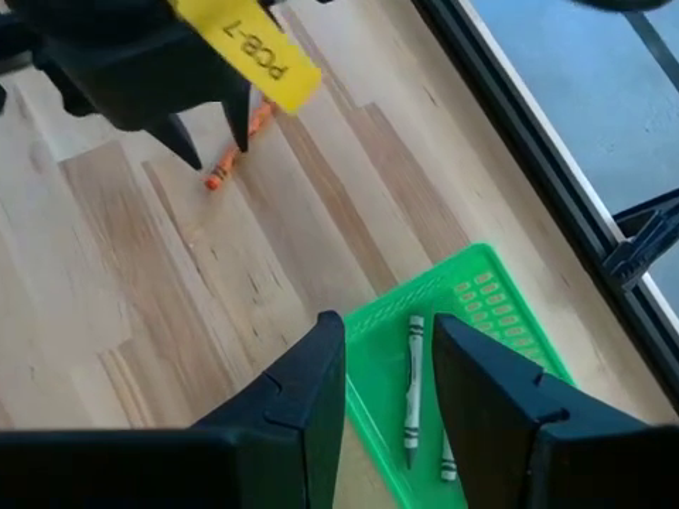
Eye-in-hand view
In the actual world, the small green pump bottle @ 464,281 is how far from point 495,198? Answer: I can't see the small green pump bottle here.
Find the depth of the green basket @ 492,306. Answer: 26.7cm
